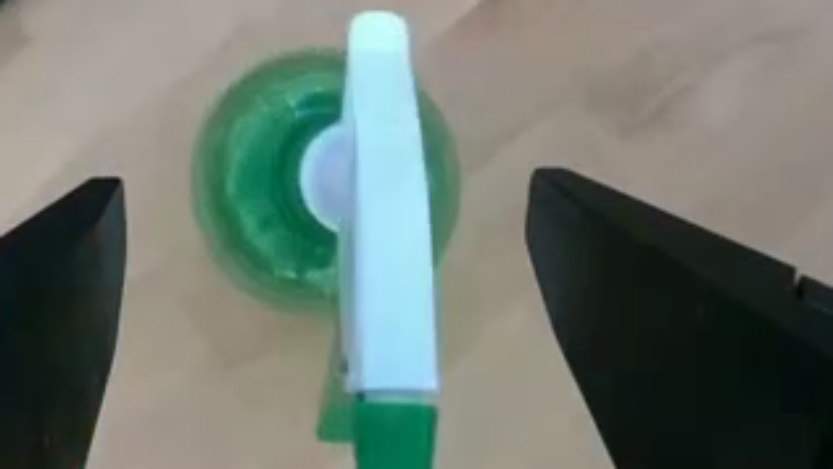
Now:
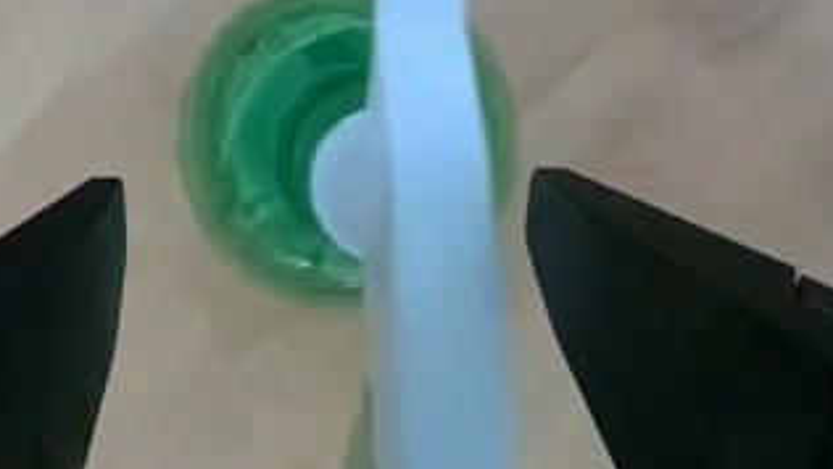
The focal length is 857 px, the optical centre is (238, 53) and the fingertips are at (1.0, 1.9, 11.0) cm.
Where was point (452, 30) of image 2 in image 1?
[404, 64]
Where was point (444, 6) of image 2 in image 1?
[399, 45]
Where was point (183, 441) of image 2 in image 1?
[181, 448]
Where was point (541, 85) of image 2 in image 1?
[484, 154]
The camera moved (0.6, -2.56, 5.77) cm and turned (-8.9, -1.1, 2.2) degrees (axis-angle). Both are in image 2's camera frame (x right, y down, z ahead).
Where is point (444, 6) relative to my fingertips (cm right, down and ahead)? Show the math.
Same point in image 1: (399, 45)
Lens distortion: small
Corrected for the turn = (399, 45) rotated by (8.9, 1.1, -2.2) degrees = (416, -96)
Parallax in y = -96 − 6 = -102 px
Pixels from centre = -96 − 53 = -149 px
Depth = (focal length × move down − pixels from centre × move ahead) ÷ parallax = (857 × (-2.56) − (-149) × 5.77) ÷ (-102) = (-2193.92 − (-859.73)) ÷ (-102) = -1334.19 ÷ (-102) = 13.1 cm
Right of the camera = (x − centre x) × depth ÷ focal length = (444 − 238) × 13.1 ÷ 857 = 3.1 cm
Down from the camera = (y − centre y) × depth ÷ focal length = (6 − 53) × 13.1 ÷ 857 = -0.7 cm
From the fingertips = (right, down, depth) − fingertips = (3.1, -0.7, 13.1) − (1.0, 1.9, 11.0) = (2.1, -2.6, 2.1) cm
Between the fingers? no
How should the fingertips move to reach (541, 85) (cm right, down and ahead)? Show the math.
Same point in image 1: (484, 154)
Lens distortion: small
Corrected for the turn = (484, 154) rotated by (8.9, 1.1, -2.2) degrees = (502, 11)
Parallax in y = 11 − 85 = -74 px
Pixels from centre = 11 − 53 = -42 px
Depth = (focal length × move down − pixels from centre × move ahead) ÷ parallax = (857 × (-2.56) − (-42) × 5.77) ÷ (-74) = (-2193.92 − (-242.34)) ÷ (-74) = -1951.58 ÷ (-74) = 26.4 cm
Right of the camera = (x − centre x) × depth ÷ focal length = (541 − 238) × 26.4 ÷ 857 = 9.3 cm
Down from the camera = (y − centre y) × depth ÷ focal length = (85 − 53) × 26.4 ÷ 857 = 1.0 cm
From the fingertips = (right, down, depth) − fingertips = (9.3, 1.0, 26.4) − (1.0, 1.9, 11.0) = (8.3, -0.9, 15.4) cm
Between the fingers? no
